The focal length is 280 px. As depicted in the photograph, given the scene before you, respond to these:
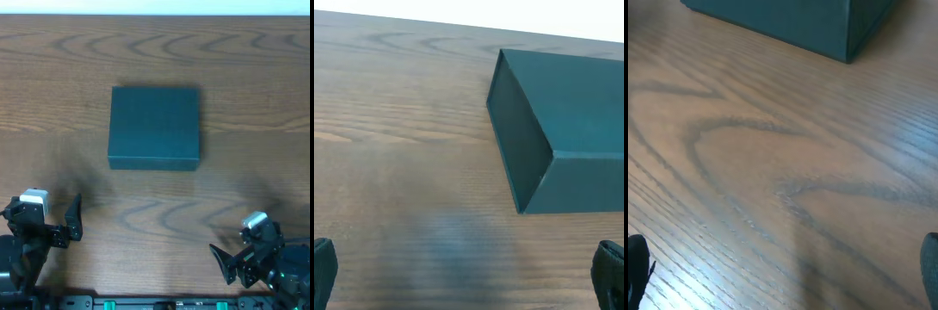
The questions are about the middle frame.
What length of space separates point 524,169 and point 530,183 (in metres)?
0.02

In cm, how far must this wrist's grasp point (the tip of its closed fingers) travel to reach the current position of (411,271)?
14.3

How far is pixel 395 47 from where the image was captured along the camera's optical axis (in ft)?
1.51

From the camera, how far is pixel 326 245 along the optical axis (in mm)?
89

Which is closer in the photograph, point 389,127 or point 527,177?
point 527,177

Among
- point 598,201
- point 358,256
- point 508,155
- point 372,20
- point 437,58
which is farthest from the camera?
point 372,20

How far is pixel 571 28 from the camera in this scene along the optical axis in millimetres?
639

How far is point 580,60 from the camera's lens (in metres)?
0.33

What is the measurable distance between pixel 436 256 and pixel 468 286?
3.4cm

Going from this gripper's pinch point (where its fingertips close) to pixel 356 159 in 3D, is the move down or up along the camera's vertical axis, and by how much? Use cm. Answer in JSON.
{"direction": "up", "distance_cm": 2.9}

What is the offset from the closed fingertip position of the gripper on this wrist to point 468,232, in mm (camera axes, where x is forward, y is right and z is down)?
(156, 3, 35)

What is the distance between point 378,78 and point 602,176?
1.022 feet

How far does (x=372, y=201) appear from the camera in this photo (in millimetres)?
255

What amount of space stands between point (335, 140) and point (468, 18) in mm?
422

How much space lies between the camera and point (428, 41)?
19.55 inches

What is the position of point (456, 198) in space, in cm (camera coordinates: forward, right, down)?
(27.4, -1.2, 4.3)

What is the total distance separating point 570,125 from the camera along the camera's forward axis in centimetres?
23.7

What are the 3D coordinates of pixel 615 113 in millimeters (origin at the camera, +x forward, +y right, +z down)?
(262, 136, -39)

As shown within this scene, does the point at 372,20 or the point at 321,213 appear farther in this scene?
the point at 372,20

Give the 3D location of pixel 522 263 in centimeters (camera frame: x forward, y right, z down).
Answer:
(24.0, 4.6, 9.3)

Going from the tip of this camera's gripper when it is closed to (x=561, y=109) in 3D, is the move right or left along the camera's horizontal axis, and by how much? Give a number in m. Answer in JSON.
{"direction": "right", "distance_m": 0.085}

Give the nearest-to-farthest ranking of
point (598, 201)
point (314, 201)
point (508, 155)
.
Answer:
point (314, 201) → point (598, 201) → point (508, 155)

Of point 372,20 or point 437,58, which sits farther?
point 372,20

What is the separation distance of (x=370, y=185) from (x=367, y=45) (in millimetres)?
289

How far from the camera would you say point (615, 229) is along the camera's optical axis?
28.3 centimetres

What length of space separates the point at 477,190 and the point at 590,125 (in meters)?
0.12

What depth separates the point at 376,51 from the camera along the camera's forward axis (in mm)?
441
